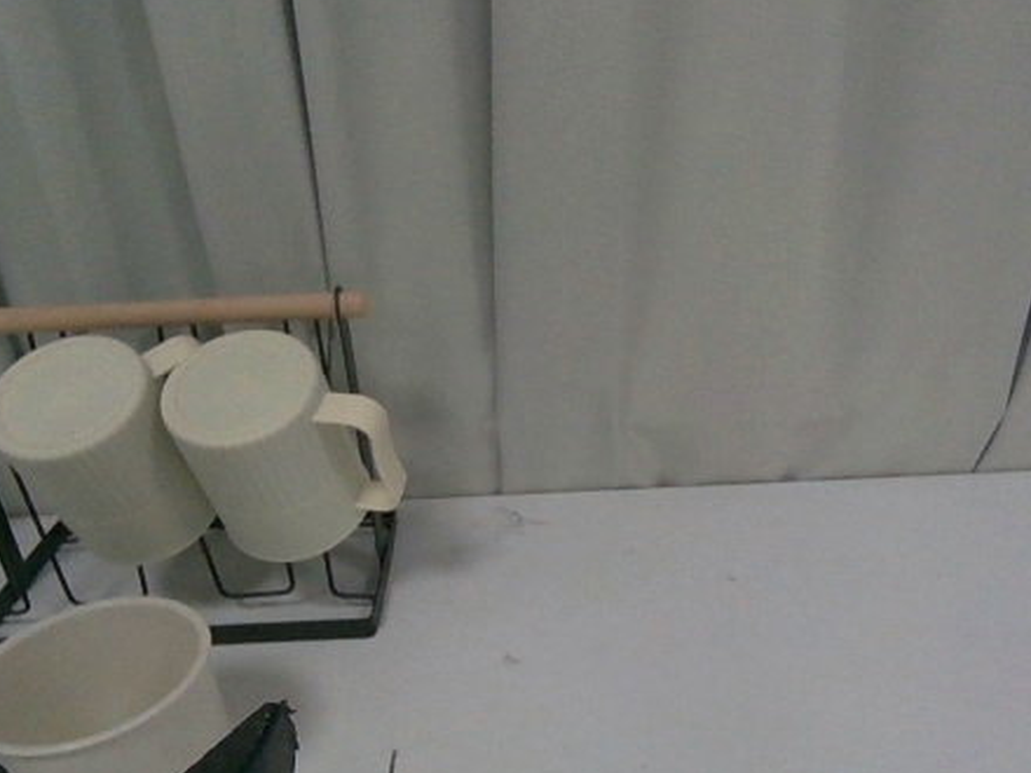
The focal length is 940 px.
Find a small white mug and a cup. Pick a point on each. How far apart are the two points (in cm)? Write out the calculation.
Small white mug: at (76, 411), depth: about 42.8 cm
Cup: at (90, 708), depth: about 41.9 cm
Offset across the image: about 13.6 cm
Depth offset = 42.8 - 41.9 = 0.9 cm
Total distance = sqrt(offset across the image^2 + depth offset^2) = sqrt(13.6^2 + 0.9^2) = 13.6 cm
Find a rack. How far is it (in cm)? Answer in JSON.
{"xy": [29, 556], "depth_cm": 57.4}
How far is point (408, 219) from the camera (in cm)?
53.0
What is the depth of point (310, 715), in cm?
47.5
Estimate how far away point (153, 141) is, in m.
0.498
